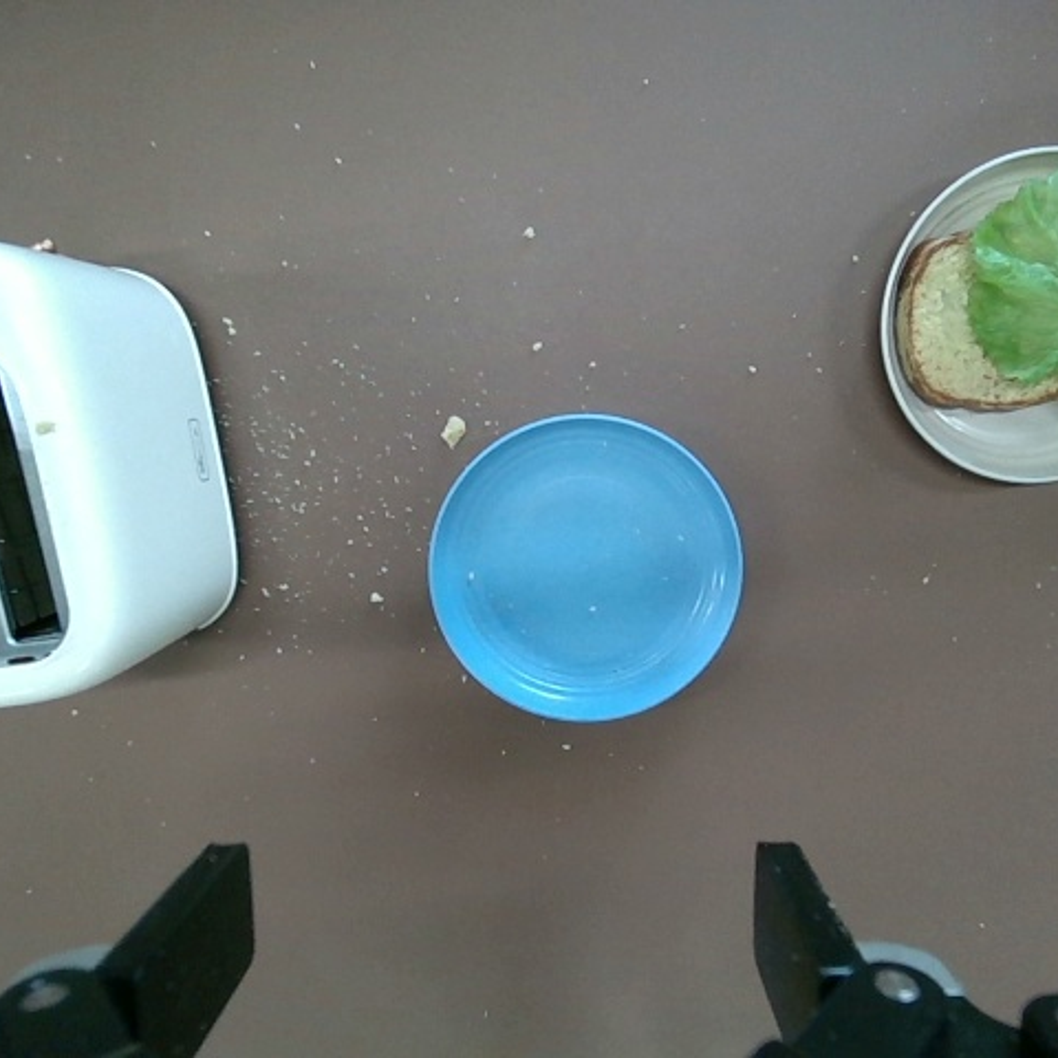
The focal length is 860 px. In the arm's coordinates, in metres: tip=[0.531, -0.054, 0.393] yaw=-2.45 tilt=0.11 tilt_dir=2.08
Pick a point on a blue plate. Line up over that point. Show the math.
Blue plate: pixel (585, 545)
Going straight down, the gripper lands at: (556, 516)
Error right in the image ≈ 0.017 m
Error up in the image ≈ -0.020 m
Image right, in the arm's axes = (cos(yaw), sin(yaw)) = (cos(-2.45), sin(-2.45)) = (-0.770, -0.638)
Image up, in the arm's axes = (-sin(yaw), cos(yaw)) = (0.638, -0.770)
Move = error right · image right + error up · image up = 0.017 · (-0.770, -0.638) + (-0.020) · (0.638, -0.770) = (-0.026, 0.005) m
Target = tip + move = (0.531, -0.054) + (-0.026, 0.005) = (0.505, -0.049) m
Distance to move = √((-0.026)² + 0.005²) = 0.026 m
Lined up already (within 0.02 m)? 0.026 ≥ 0.02, so no
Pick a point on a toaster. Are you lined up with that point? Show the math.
Toaster: pixel (47, 369)
Going straight down, the gripper lands at: (556, 516)
Error right in the image ≈ -0.226 m
Error up in the image ≈ 0.099 m
Image right, in the arm's axes = (cos(yaw), sin(yaw)) = (cos(-2.45), sin(-2.45)) = (-0.770, -0.638)
Image up, in the arm's axes = (-sin(yaw), cos(yaw)) = (0.638, -0.770)
Move = error right · image right + error up · image up = -0.226 · (-0.770, -0.638) + 0.099 · (0.638, -0.770) = (0.237, 0.068) m
Target = tip + move = (0.531, -0.054) + (0.237, 0.068) = (0.768, 0.014) m
Distance to move = √(0.237² + 0.068²) = 0.247 m
Lined up (within 0.02 m)? 0.247 ≥ 0.02, so no
